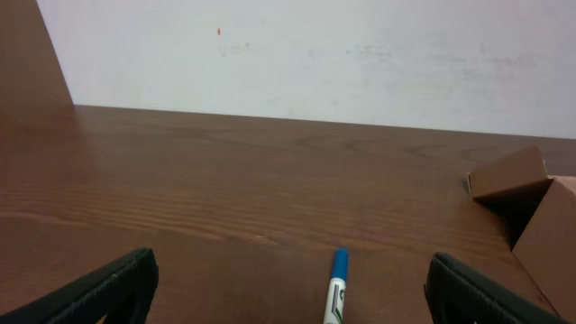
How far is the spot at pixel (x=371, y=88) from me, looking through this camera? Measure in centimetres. 57.3cm
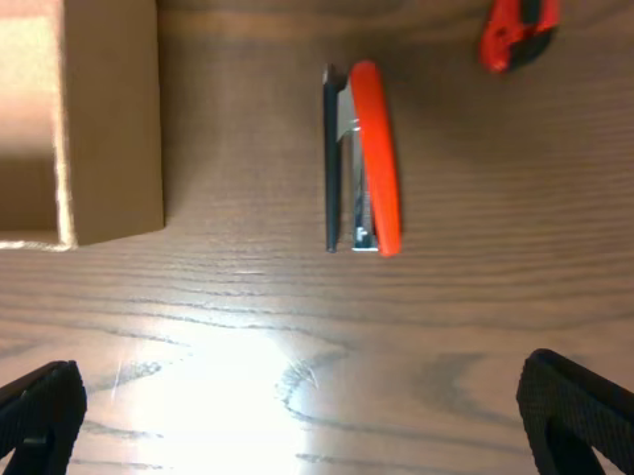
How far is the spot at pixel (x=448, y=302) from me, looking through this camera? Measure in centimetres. 25.6cm
